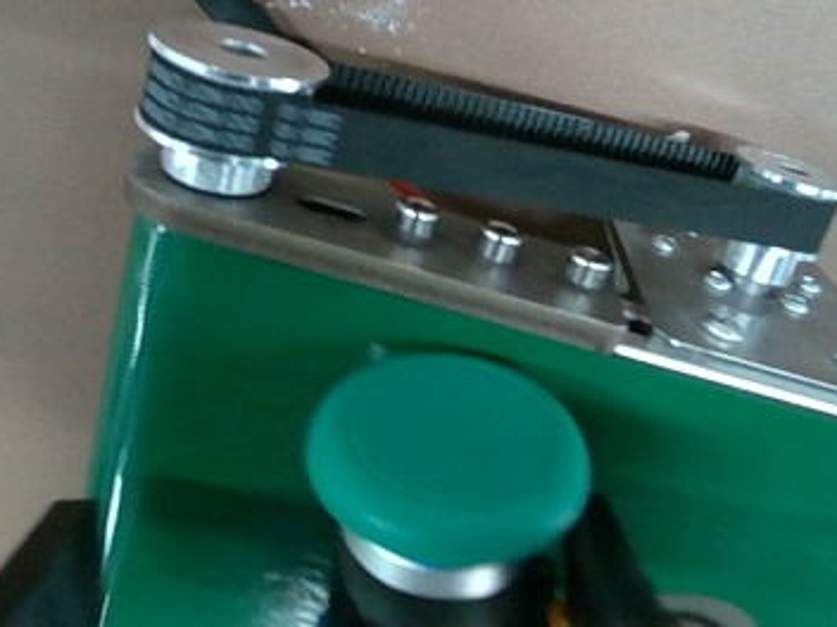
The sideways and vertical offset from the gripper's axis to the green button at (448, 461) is 2cm right and 3cm up.
